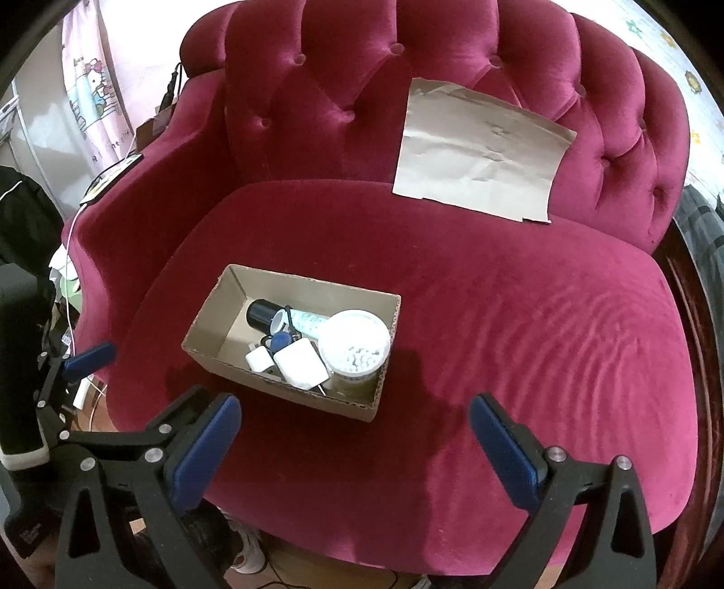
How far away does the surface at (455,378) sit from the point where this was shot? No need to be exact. Maybe 11 in.
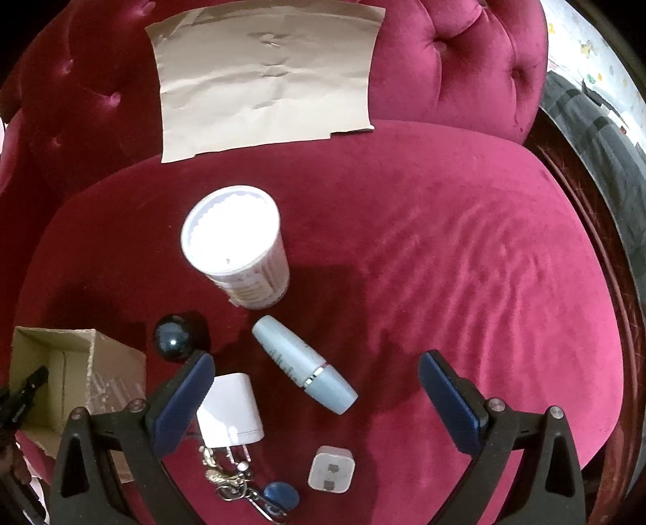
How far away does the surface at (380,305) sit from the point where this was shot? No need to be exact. Maybe 8 in.
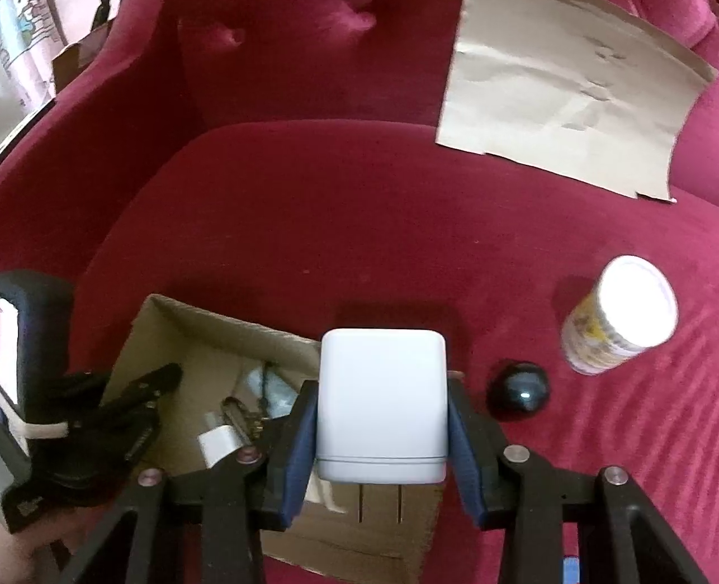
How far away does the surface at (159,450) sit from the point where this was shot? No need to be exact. Maybe 8 in.
